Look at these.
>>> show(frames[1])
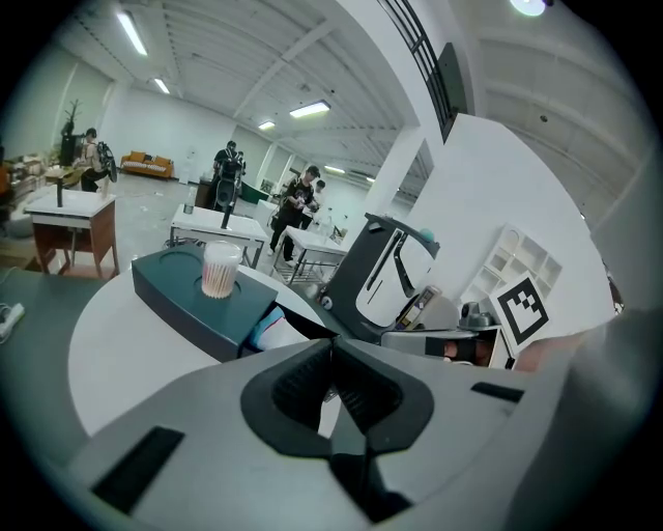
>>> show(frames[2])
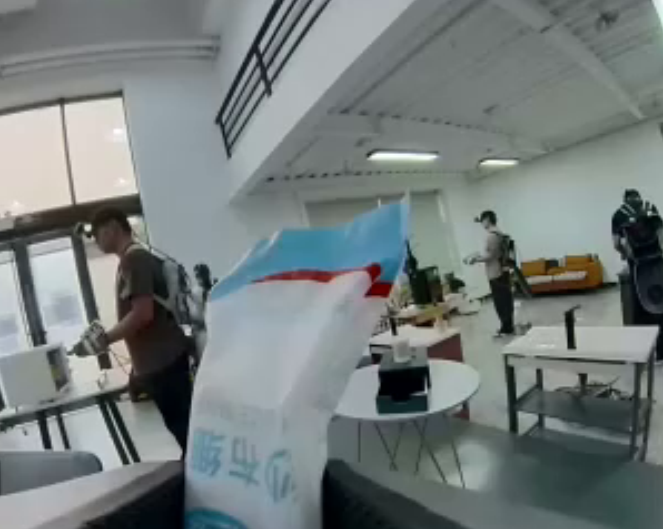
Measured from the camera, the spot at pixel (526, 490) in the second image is 137.8 centimetres away.
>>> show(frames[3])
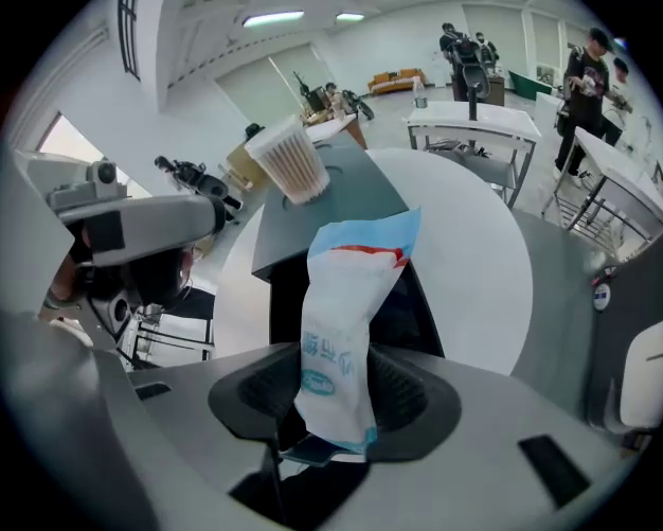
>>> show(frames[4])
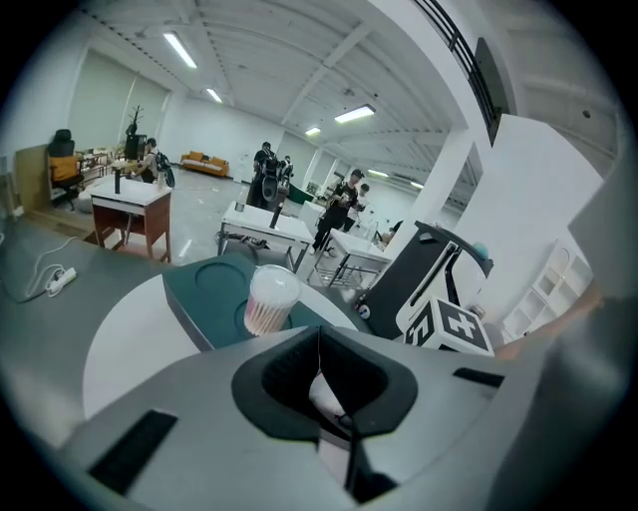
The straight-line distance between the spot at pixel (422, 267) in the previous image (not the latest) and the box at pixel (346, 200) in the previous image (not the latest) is 10.4 centimetres.
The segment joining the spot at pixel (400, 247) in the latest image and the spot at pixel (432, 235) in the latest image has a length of 72.3 centimetres.
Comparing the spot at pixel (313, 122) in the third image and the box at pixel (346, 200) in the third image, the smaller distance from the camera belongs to the box at pixel (346, 200) in the third image.
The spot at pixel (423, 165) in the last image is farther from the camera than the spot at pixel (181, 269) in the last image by 310.4 centimetres.
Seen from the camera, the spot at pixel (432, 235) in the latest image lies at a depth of 102.1 centimetres.
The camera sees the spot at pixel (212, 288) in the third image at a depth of 200.3 centimetres.
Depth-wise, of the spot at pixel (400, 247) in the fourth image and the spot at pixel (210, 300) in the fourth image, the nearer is the spot at pixel (210, 300) in the fourth image.
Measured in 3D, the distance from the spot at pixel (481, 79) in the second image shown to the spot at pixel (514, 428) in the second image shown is 324.0 centimetres.
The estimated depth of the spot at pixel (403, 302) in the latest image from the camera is 111.6 centimetres.
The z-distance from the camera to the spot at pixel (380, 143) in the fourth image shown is 324.1 centimetres.
